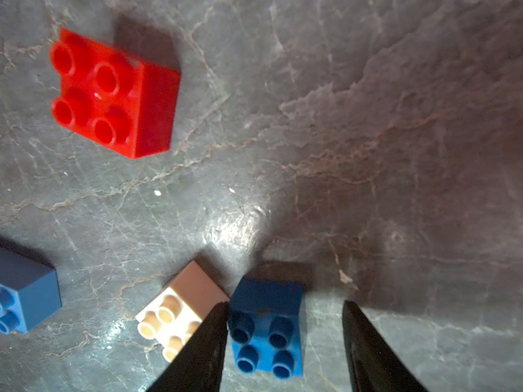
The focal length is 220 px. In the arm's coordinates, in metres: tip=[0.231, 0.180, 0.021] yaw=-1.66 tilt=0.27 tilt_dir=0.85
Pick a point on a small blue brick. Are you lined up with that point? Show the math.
Small blue brick: at (267, 318)
Where the gripper would land: (284, 317)
Error right in the image ≈ -0.006 m
Error up in the image ≈ 0.002 m
Image right, in the arm's axes = (cos(yaw), sin(yaw)) = (cos(-1.66), sin(-1.66)) = (-0.089, -0.996)
Image up, in the arm's axes = (-sin(yaw), cos(yaw)) = (0.996, -0.089)
Move = error right × image right + error up × image up = -0.006 × (-0.089, -0.996) + 0.002 × (0.996, -0.089) = (0.003, 0.006) m
Target = tip + move = (0.231, 0.180) + (0.003, 0.006) = (0.234, 0.186) m
Length of the move = √(0.003² + 0.006²) = 0.007 m
Lined up (within 0.02 m)? 0.007 < 0.02, so yes
